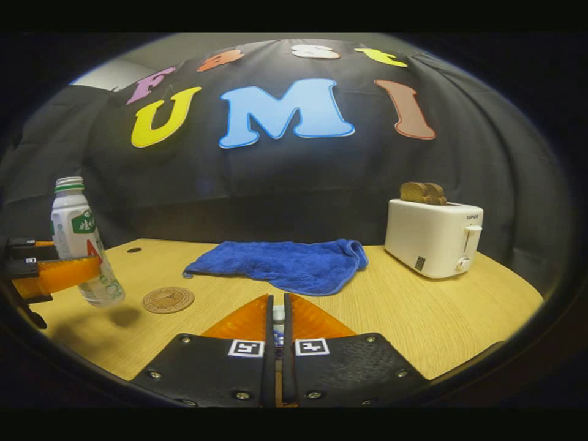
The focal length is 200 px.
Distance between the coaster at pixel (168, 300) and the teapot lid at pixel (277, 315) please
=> From the coaster at pixel (168, 300) to the teapot lid at pixel (277, 315) it is 25.5cm.
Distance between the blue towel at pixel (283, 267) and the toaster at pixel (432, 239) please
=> From the blue towel at pixel (283, 267) to the toaster at pixel (432, 239) it is 29.2cm.
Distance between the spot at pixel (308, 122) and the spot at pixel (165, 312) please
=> From the spot at pixel (308, 122) to the spot at pixel (165, 312) it is 57.1cm.
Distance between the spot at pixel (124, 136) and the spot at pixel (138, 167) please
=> From the spot at pixel (124, 136) to the spot at pixel (138, 167) it is 26.4cm.
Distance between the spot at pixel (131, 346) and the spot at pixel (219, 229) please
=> From the spot at pixel (131, 346) to the spot at pixel (219, 229) it is 55.3cm.
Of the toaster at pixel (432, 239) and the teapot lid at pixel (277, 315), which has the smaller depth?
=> Looking at the toaster at pixel (432, 239) and the teapot lid at pixel (277, 315), the camera sits closer to the teapot lid.
